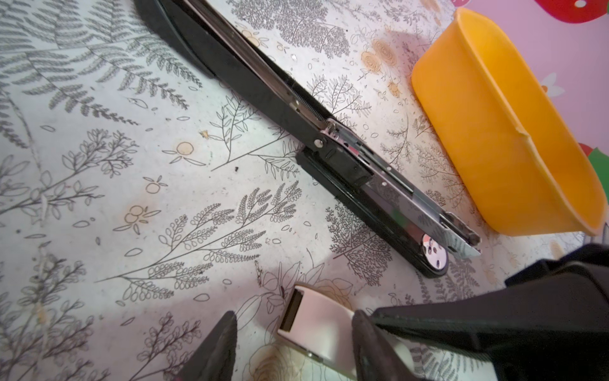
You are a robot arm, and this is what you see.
[INFO] more distant: pixel (x=162, y=143) or pixel (x=390, y=150): pixel (x=390, y=150)
[INFO] range to pixel (x=116, y=322) (mm): 90
[INFO] pixel (x=390, y=233) vs pixel (x=310, y=36) closest: pixel (x=390, y=233)
[INFO] pixel (x=83, y=83) depth (mm): 112
[INFO] distance from camera to pixel (x=142, y=50) (mm): 131
